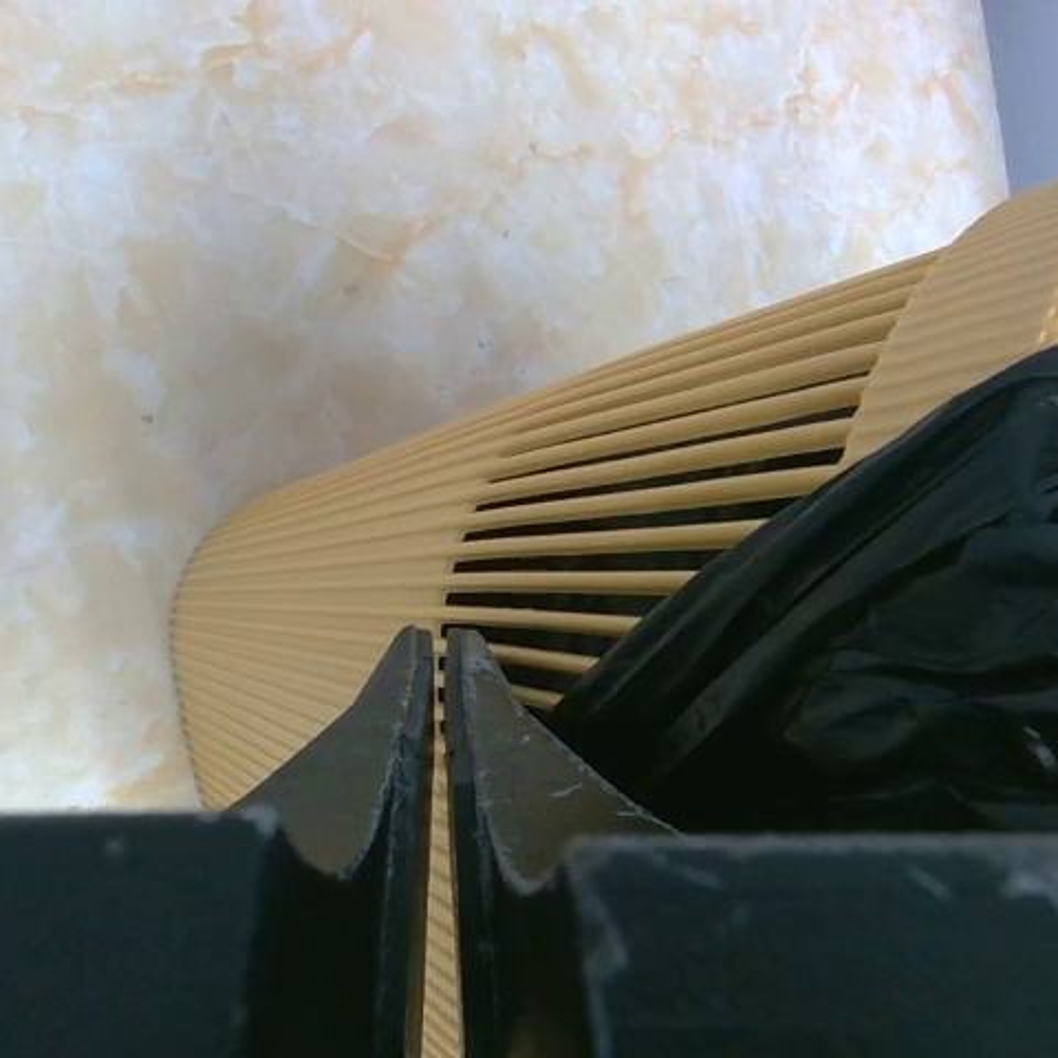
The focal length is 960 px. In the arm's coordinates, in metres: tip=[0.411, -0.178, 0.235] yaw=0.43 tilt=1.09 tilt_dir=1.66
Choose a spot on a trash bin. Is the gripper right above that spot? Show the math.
Trash bin: at (523, 523)
Going straight down, the gripper lands at: (109, 646)
Offset right in the picture ≈ 0.034 m
Offset up in the picture ≈ 0.025 m
Picture right, in the arm's axes = (cos(yaw), sin(yaw)) = (cos(0.43), sin(0.43)) = (0.909, 0.417)
Picture up, in the arm's axes = (-sin(yaw), cos(yaw)) = (-0.417, 0.909)
Move = offset right × picture right + offset up × picture up = 0.034 × (0.909, 0.417) + 0.025 × (-0.417, 0.909) = (0.020, 0.037) m
Goal = tip + move = (0.411, -0.178) + (0.020, 0.037) = (0.431, -0.141) m
Distance to move = √(0.020² + 0.037²) = 0.042 m
Lined up (within 0.02 m)? 0.042 ≥ 0.02, so no
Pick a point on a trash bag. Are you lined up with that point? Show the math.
Trash bag: at (1023, 640)
Going straight down, the gripper lands at: (109, 646)
Offset right in the picture ≈ 0.043 m
Offset up in the picture ≈ 0.002 m
Picture right, in the arm's axes = (cos(yaw), sin(yaw)) = (cos(0.43), sin(0.43)) = (0.909, 0.417)
Picture up, in the arm's axes = (-sin(yaw), cos(yaw)) = (-0.417, 0.909)
Move = offset right × picture right + offset up × picture up = 0.043 × (0.909, 0.417) + 0.002 × (-0.417, 0.909) = (0.038, 0.020) m
Goal = tip + move = (0.411, -0.178) + (0.038, 0.020) = (0.449, -0.158) m
Distance to move = √(0.038² + 0.020²) = 0.043 m
Lined up (within 0.02 m)? 0.043 ≥ 0.02, so no
